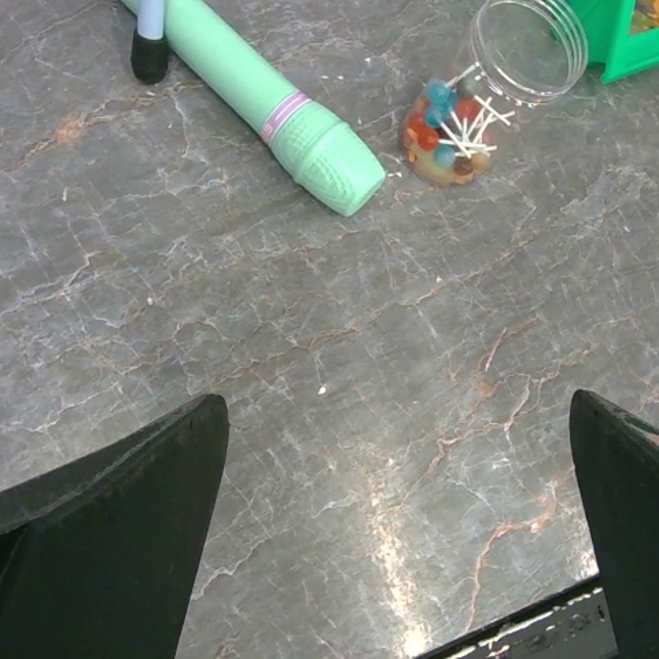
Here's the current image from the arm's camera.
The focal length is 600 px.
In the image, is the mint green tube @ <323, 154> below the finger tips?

No.

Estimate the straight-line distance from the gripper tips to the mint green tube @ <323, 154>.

The fingertips are 21.9 centimeters from the mint green tube @ <323, 154>.

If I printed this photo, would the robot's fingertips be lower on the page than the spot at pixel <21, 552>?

No.

